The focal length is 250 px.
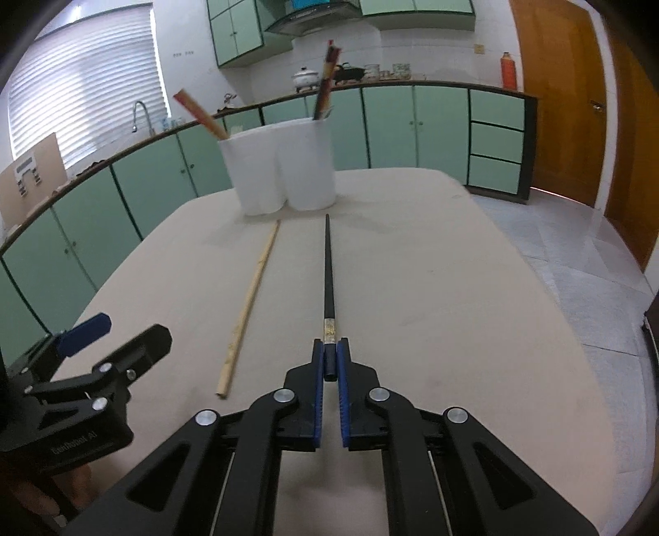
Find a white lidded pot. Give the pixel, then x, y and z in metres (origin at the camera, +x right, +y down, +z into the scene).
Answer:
(306, 77), at (-0.197, -1.705, 1.614)

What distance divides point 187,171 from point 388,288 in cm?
169.3

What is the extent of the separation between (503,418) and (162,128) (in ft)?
7.996

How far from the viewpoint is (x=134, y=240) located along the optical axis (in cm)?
118.1

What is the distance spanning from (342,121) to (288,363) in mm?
1887

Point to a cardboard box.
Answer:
(30, 175)

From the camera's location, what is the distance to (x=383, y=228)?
27.0cm

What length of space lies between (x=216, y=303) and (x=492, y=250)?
0.269m

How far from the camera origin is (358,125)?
1.562 meters

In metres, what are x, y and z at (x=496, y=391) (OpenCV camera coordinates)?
(0.097, 0.065, 0.114)

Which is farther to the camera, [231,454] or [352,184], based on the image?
[352,184]

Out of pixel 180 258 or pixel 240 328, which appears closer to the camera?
pixel 240 328

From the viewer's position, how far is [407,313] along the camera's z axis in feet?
0.569

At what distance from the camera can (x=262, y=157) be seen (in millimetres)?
289

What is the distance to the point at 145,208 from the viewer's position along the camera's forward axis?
47.01 inches

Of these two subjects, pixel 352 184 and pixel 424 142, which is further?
pixel 424 142

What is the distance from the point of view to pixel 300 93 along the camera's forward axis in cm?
155.9

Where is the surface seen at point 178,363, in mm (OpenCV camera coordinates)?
(-117, 64, 163)

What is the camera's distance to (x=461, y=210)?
280 millimetres
